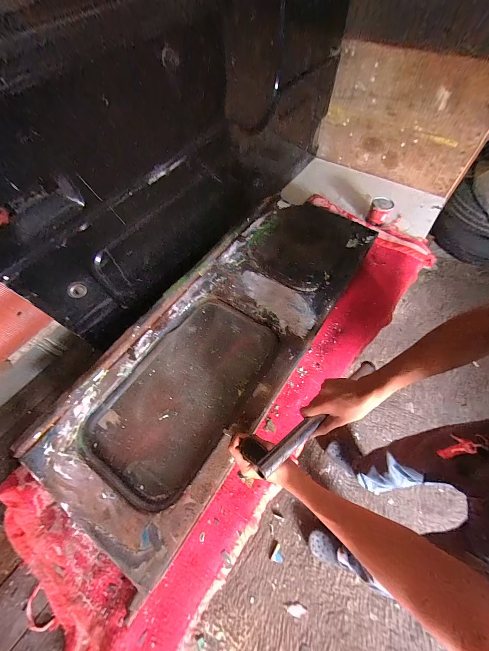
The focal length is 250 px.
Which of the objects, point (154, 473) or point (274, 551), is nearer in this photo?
point (154, 473)

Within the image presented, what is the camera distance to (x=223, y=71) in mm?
567

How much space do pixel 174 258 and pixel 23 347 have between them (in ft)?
1.35

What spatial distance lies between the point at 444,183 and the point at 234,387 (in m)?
1.07

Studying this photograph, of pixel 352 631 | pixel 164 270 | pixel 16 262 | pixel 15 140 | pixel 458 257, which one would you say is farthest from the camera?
pixel 458 257

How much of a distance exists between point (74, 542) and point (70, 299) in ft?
1.57

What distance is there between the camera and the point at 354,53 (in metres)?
0.85

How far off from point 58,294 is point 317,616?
4.342ft

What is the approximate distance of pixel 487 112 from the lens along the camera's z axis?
0.71 meters

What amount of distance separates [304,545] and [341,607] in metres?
0.21

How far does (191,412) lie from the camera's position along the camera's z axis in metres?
0.55

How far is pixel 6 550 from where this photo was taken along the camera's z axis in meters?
0.50

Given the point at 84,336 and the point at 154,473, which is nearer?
the point at 154,473

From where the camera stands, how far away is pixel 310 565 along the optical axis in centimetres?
92.0

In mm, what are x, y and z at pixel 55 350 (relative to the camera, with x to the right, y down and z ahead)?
(-519, 70, 696)

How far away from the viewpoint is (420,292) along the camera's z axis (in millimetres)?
1475

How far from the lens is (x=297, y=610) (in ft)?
2.84

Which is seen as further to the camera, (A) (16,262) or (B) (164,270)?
(B) (164,270)

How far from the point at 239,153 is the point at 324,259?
1.395ft

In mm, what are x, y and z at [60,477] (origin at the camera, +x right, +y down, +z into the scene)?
(-352, 294, 477)

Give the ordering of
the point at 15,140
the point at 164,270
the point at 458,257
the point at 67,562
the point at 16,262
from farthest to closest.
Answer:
1. the point at 458,257
2. the point at 164,270
3. the point at 67,562
4. the point at 16,262
5. the point at 15,140

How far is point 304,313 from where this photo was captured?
63.7 cm

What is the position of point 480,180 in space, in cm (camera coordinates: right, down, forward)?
(119.5, -73.1, 124.1)
